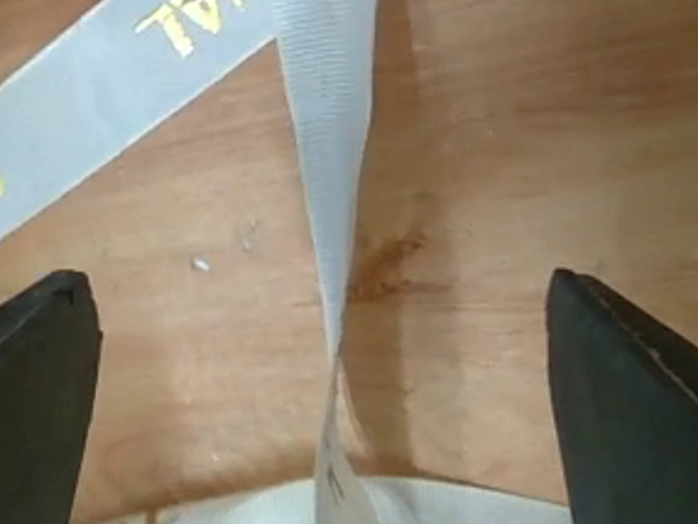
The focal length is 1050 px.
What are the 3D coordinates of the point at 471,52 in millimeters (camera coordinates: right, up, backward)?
(20, 34, -169)

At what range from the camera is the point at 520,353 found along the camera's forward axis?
0.18 metres

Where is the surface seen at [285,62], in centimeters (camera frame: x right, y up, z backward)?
(-1.1, 3.5, -18.0)

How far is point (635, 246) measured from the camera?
0.17 metres

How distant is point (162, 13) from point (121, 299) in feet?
0.19

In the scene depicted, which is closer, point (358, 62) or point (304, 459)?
point (358, 62)

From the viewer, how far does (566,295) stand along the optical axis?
13.5 cm

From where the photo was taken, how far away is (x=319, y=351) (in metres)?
0.20

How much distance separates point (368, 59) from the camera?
0.575 feet

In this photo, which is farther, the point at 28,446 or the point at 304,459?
the point at 304,459

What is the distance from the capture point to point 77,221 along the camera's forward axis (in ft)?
0.68

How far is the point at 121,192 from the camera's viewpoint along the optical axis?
0.659 feet

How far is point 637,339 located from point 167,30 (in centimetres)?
11.0

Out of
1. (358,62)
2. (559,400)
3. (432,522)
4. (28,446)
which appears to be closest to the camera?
(28,446)

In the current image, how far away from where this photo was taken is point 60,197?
206 millimetres

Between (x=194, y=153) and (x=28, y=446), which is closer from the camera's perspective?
(x=28, y=446)

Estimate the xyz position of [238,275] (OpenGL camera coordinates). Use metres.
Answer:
(-0.021, -0.002, -0.197)

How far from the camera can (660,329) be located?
11.8cm

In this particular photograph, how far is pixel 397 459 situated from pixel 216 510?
0.135 feet

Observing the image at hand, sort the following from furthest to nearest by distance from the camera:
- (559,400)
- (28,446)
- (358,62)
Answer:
1. (358,62)
2. (559,400)
3. (28,446)

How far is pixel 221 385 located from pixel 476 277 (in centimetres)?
5.7

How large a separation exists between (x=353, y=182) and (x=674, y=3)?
6.1 centimetres

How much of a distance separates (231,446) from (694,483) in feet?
0.43
